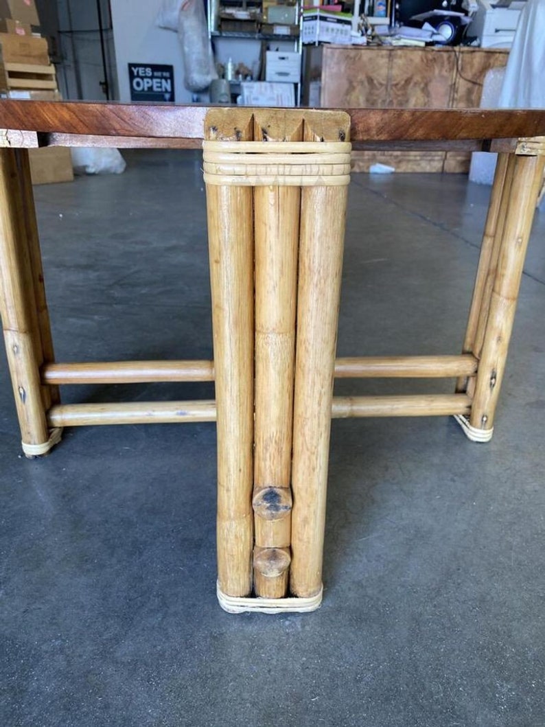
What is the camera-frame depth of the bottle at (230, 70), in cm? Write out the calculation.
Opposite edges: (230, 57), (229, 81)
Physical size across the line of sight ≈ 25.5 cm
Size in the image = sqrt((230 - 229)^2 + (81 - 57)^2) = 24 px
Focal length ≈ 590 px
Depth = focal length * physical size / size in the image = 590 * 25.5 / 24 = 626.9 cm
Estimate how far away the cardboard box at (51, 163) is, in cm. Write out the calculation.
Opposite edges: (30, 168), (72, 162)
Physical size across the line of sight ≈ 32.6 cm
Size in the image = sqrt((72 - 30)^2 + (168 - 162)^2) = 42 px
Depth = focal length * physical size / size in the image = 590 * 32.6 / 42 = 458.0 cm
